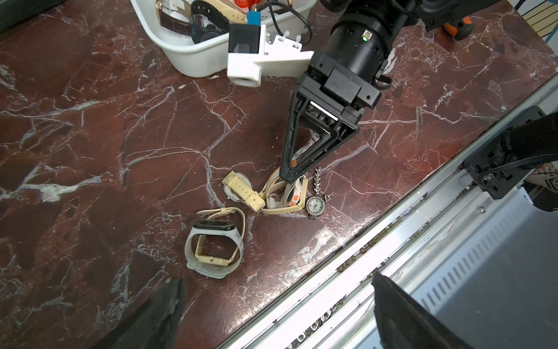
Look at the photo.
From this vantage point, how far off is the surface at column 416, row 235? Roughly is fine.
In camera coordinates, the surface at column 416, row 235 has a depth of 28 cm.
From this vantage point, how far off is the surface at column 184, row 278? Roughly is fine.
In camera coordinates, the surface at column 184, row 278 has a depth of 24 cm.
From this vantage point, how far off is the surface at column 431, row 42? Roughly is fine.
In camera coordinates, the surface at column 431, row 42 has a depth of 37 cm.
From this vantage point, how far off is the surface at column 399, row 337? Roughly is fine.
In camera coordinates, the surface at column 399, row 337 has a depth of 8 cm.
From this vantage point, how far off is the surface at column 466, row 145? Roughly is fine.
In camera coordinates, the surface at column 466, row 145 has a depth of 33 cm.
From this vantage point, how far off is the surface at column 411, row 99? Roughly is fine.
In camera coordinates, the surface at column 411, row 99 has a depth of 34 cm.
